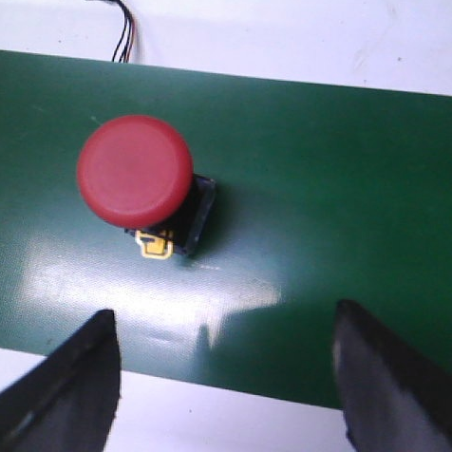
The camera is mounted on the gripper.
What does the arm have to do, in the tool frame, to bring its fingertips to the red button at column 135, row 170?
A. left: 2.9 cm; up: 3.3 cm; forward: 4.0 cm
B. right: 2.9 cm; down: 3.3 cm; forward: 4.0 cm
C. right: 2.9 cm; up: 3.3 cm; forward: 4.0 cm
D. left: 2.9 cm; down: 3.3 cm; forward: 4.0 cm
A.

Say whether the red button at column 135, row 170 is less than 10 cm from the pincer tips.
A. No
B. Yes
B.

